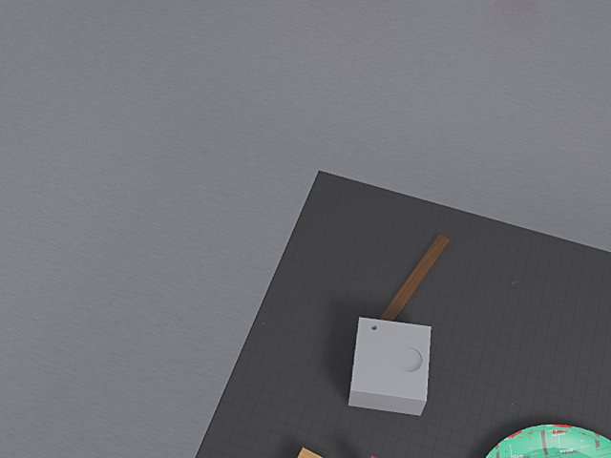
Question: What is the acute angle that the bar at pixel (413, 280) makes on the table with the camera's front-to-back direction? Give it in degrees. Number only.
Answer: 35

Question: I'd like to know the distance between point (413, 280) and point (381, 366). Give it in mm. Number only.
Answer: 176

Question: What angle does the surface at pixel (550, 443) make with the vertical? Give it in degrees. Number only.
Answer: 64

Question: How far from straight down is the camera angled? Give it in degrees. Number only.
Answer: 33

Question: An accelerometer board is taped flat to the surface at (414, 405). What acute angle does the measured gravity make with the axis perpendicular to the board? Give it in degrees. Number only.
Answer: 90

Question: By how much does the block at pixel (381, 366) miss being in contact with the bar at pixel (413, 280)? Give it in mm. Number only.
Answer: 6

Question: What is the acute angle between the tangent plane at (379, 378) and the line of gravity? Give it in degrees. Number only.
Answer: 90

